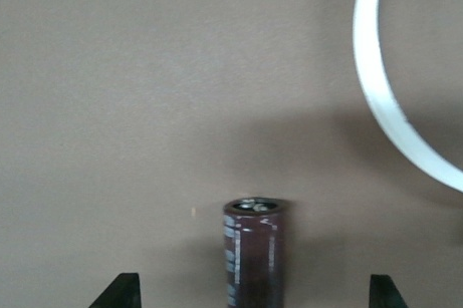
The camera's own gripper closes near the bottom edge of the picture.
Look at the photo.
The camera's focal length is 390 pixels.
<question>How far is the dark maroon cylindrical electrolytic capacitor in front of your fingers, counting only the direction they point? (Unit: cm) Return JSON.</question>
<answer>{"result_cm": 1.5}</answer>
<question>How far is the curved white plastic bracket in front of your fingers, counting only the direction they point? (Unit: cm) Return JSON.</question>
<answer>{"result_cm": 0.8}</answer>
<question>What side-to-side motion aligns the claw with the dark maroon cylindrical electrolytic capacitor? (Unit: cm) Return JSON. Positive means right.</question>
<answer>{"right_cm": -0.1}</answer>
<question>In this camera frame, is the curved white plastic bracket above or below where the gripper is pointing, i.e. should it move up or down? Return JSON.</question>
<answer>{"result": "up"}</answer>
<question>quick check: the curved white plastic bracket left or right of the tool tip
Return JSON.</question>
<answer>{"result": "right"}</answer>
